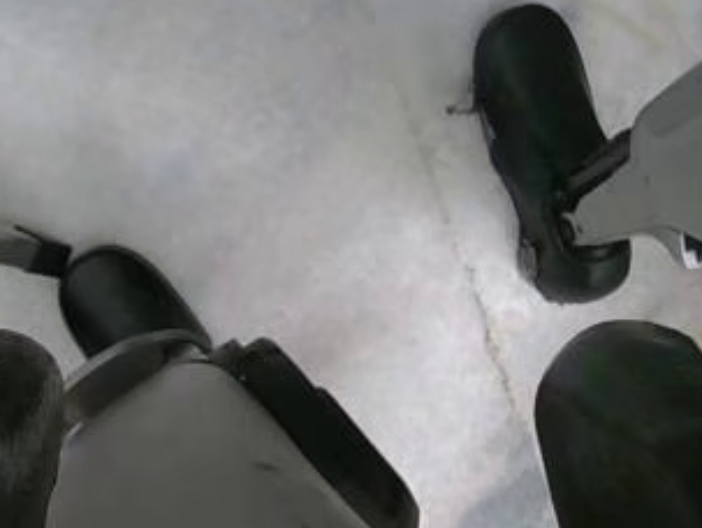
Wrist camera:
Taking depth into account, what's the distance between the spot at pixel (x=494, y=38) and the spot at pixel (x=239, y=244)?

A straight line from the spot at pixel (x=494, y=38) to the spot at pixel (x=239, y=244) would be 200mm long.

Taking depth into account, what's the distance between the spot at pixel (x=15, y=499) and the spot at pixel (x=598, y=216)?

A straight line from the spot at pixel (x=15, y=499) to the spot at pixel (x=598, y=216) would be 504mm long.

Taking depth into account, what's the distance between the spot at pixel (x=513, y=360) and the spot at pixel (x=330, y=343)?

A straight line from the spot at pixel (x=513, y=360) to the spot at pixel (x=330, y=343) would be 129mm long.

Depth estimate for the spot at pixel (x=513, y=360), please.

The spot at pixel (x=513, y=360) sits 644mm from the camera.

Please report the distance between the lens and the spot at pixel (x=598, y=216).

Looking through the camera, the spot at pixel (x=598, y=216) is about 550mm away.

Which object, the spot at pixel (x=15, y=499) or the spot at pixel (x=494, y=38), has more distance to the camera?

Of the two, the spot at pixel (x=15, y=499) and the spot at pixel (x=494, y=38), the farther is the spot at pixel (x=494, y=38).

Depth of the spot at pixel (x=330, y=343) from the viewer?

The z-distance from the camera to the spot at pixel (x=330, y=343) is 607mm.

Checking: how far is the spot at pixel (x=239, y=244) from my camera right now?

Looking through the camera, the spot at pixel (x=239, y=244) is about 582mm away.

